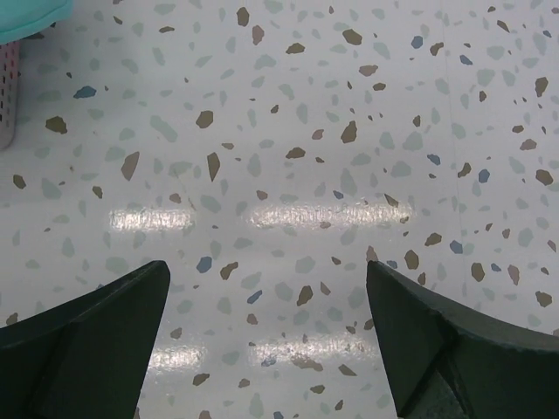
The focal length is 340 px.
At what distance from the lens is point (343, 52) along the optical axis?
0.345 m

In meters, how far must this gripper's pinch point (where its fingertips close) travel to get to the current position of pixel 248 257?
0.166

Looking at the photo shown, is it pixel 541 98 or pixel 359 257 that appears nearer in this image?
pixel 359 257

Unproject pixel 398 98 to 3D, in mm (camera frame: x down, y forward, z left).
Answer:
(-117, 348, -117)

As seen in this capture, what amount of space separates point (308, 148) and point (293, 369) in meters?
0.206

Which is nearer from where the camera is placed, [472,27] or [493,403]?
[493,403]

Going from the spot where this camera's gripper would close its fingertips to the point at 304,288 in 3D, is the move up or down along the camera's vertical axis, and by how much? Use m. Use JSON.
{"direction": "down", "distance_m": 0.046}

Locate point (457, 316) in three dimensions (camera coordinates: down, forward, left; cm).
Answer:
(2.7, 8.7, -4.4)

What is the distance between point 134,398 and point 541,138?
43.8 centimetres

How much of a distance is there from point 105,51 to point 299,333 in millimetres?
317

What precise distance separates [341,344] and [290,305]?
6.0cm

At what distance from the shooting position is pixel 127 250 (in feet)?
0.980

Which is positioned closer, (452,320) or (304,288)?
(452,320)

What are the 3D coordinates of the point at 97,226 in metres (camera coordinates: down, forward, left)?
(0.013, 0.298, 0.165)

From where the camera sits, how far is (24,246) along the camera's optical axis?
28.8 centimetres

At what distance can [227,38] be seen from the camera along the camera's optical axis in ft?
1.086

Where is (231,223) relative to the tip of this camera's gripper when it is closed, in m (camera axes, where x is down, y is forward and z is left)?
(-0.015, 0.165, 0.041)

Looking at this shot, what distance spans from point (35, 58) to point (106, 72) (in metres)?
0.062

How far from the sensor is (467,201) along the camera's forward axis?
346mm

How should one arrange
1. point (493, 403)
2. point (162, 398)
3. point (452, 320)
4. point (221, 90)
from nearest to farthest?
point (493, 403), point (452, 320), point (162, 398), point (221, 90)

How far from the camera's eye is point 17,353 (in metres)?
0.063

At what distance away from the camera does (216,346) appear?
300 mm

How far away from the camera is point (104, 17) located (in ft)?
1.042

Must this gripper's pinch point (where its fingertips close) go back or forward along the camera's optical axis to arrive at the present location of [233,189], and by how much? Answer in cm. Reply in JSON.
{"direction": "forward", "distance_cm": 16.8}

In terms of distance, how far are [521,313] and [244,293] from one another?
0.280 metres

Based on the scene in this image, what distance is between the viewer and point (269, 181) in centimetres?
32.2

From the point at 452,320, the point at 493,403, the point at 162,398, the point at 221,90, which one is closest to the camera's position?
the point at 493,403
